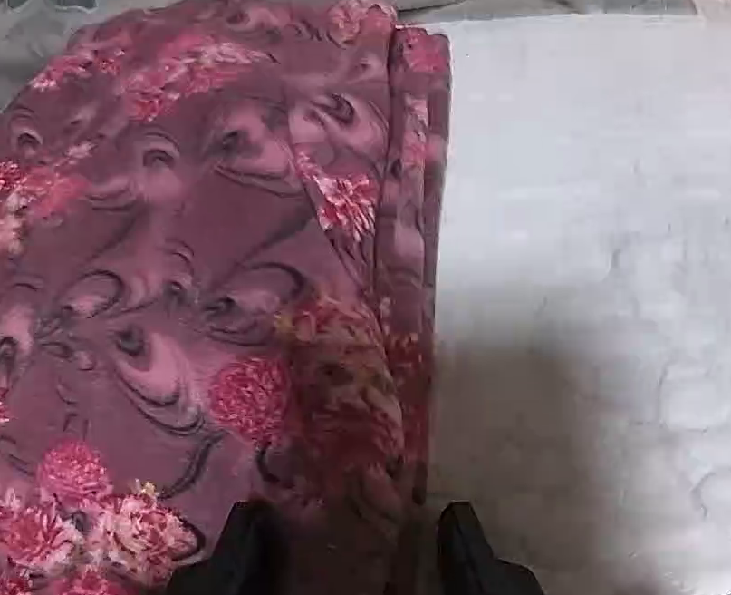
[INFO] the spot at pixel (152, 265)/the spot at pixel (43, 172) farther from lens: the spot at pixel (43, 172)
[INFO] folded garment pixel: (157, 316)
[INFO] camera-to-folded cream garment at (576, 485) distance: not visible
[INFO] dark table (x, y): can't see any dark table
